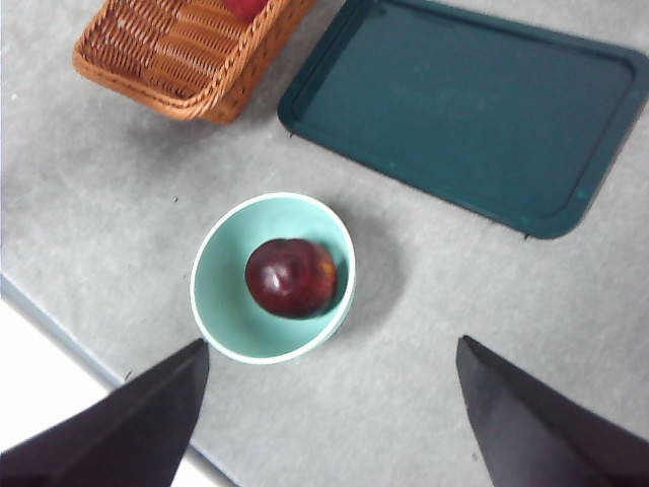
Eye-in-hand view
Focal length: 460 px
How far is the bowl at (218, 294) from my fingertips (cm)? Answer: Roughly 23.4 centimetres.
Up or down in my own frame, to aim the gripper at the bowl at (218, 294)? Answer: Down.
